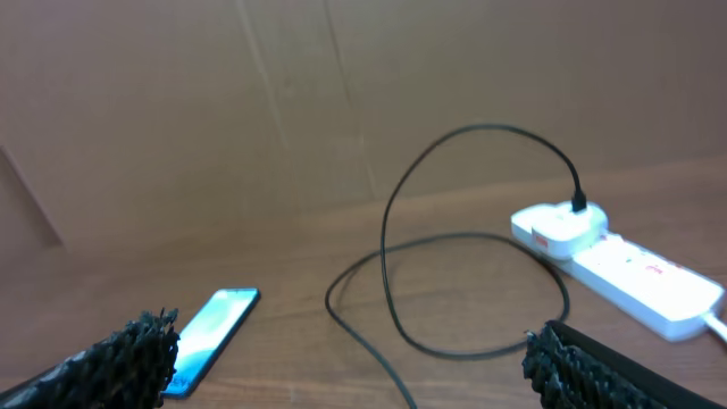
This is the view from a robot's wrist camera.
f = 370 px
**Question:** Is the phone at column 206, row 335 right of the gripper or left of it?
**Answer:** Measured against the claw, the phone at column 206, row 335 lies left.

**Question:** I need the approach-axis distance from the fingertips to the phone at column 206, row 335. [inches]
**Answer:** The axial distance from the jaws to the phone at column 206, row 335 is 10.1 inches.

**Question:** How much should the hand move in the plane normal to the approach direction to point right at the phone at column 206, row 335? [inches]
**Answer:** To center the phone at column 206, row 335 on the tool axis, the gripper moves 7.2 inches left and 9.9 inches down.

